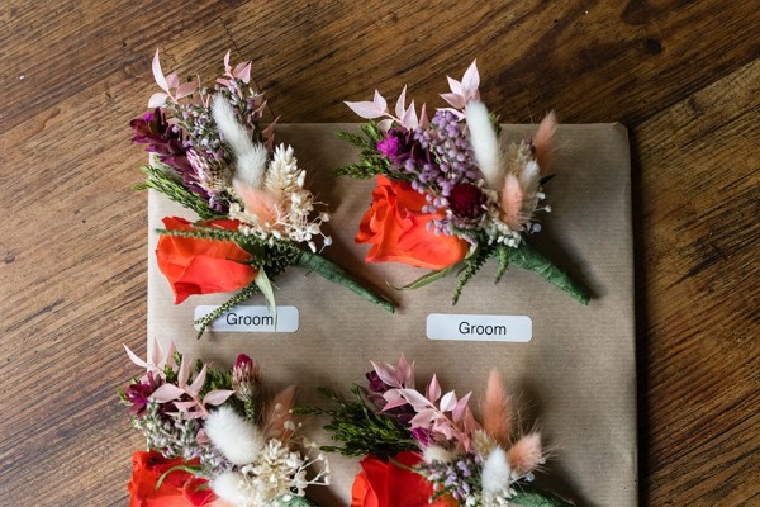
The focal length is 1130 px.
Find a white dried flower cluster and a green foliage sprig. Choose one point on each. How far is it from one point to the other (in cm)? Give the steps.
White dried flower cluster: at (285, 204), depth ~ 42.6 cm
Green foliage sprig: at (361, 427), depth ~ 43.5 cm
Offset in the image plane ~ 9.0 cm
Depth offset = 43.5 - 42.6 = 0.9 cm
Straight-line distance = sqrt(offset in the image plane**2 + depth offset**2) = sqrt(9.0**2 + 0.9**2) = 9.0 cm
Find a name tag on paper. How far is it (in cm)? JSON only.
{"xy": [252, 320], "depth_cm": 45.2}
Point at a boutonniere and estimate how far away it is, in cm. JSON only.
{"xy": [229, 193], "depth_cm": 42.9}
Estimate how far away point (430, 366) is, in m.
0.447
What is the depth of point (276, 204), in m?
0.422
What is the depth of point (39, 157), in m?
0.472
